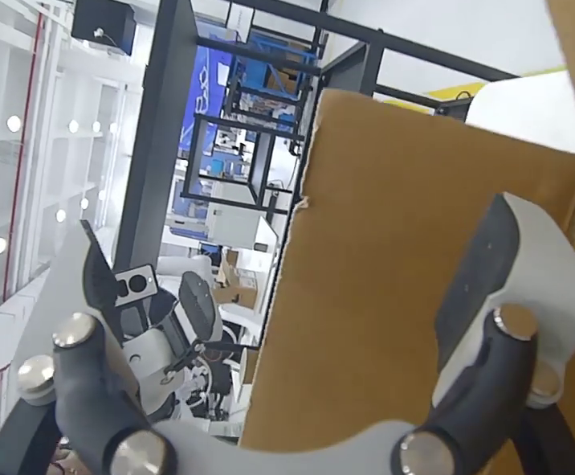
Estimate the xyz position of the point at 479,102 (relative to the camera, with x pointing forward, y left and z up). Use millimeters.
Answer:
(480, -252, 169)

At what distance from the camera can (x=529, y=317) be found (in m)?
0.07

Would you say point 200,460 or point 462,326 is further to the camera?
point 462,326

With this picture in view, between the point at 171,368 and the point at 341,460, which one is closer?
the point at 341,460

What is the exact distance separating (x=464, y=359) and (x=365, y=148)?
0.330ft

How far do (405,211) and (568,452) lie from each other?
0.11 m

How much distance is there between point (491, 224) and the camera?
0.298ft

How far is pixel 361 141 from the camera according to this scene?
0.16m

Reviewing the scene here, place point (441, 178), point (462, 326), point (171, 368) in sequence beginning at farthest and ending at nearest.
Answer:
1. point (171, 368)
2. point (441, 178)
3. point (462, 326)

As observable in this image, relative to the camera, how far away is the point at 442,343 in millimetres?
92

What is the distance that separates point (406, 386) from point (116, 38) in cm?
365.0

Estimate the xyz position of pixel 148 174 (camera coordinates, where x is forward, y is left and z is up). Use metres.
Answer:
(0.634, 0.230, 0.093)

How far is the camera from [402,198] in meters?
0.17

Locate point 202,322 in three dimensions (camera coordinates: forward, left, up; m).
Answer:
(0.307, 0.065, -0.067)

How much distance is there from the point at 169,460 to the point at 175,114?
2.520 feet

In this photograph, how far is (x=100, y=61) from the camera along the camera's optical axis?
4.61 m

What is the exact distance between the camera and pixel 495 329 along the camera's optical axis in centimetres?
7.3

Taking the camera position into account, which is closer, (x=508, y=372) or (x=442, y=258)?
(x=508, y=372)

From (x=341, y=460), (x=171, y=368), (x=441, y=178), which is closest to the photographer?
(x=341, y=460)

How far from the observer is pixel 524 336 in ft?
0.23

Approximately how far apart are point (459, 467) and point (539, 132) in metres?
0.42

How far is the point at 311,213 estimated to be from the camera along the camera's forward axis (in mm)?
166

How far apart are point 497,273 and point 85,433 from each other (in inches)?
3.16
